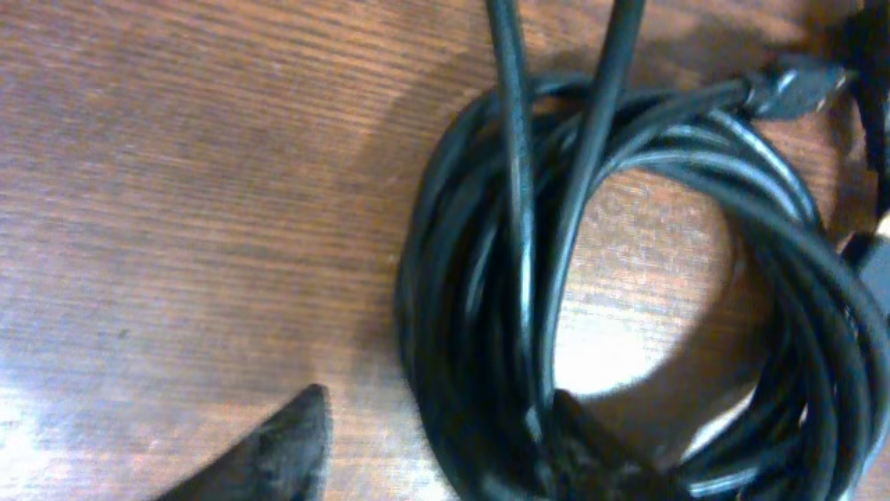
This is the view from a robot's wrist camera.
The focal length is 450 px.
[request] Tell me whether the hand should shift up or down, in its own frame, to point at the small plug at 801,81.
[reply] Move up.
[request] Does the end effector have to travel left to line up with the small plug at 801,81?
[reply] no
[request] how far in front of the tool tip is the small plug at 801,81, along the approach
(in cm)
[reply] It's 4.2 centimeters.
